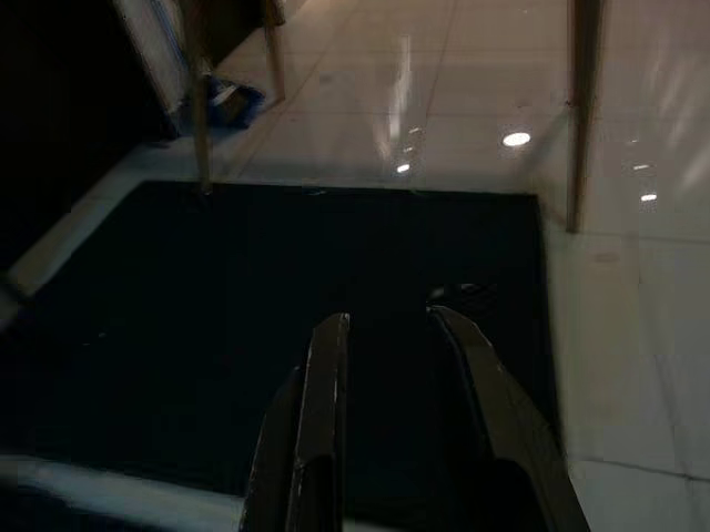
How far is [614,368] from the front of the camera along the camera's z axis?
0.845m

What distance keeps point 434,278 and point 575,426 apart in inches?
15.91

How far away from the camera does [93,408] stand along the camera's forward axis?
36.88 inches

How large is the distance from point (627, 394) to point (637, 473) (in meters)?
0.138

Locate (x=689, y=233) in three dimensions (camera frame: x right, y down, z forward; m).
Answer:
(0.759, -0.066, 1.036)

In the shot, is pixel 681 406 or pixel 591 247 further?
pixel 591 247

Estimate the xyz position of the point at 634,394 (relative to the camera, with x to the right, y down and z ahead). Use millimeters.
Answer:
(495, 236, 811)

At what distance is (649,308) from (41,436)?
125.3cm

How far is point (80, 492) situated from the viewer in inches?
32.67

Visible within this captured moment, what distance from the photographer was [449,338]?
0.094 meters

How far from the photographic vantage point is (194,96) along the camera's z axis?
3.964 feet

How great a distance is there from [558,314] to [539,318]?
0.135 ft

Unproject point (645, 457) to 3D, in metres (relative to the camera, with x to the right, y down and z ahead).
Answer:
(0.470, 0.318, 0.742)

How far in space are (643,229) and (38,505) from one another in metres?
1.377

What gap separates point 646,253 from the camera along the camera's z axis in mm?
1016

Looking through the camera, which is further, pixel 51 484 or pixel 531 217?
pixel 531 217

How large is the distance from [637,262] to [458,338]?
108.9 cm

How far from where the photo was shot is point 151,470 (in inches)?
32.62

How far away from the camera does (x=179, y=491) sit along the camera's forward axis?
2.632 ft

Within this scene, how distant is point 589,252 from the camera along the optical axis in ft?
3.400

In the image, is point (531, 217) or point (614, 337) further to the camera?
point (531, 217)
